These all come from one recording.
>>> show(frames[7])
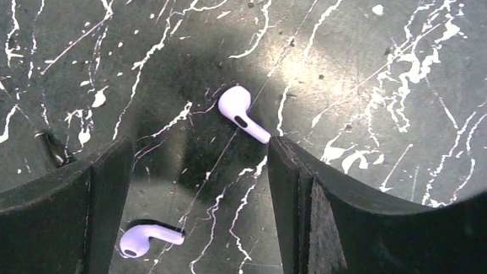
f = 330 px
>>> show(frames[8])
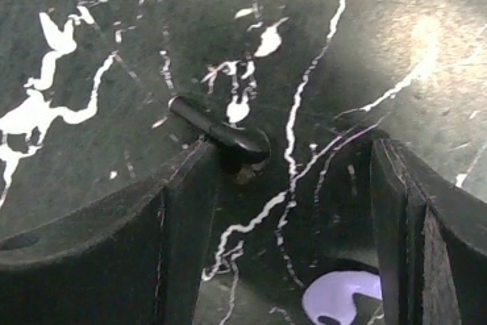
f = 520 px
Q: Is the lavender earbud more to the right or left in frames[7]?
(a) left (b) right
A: (a)
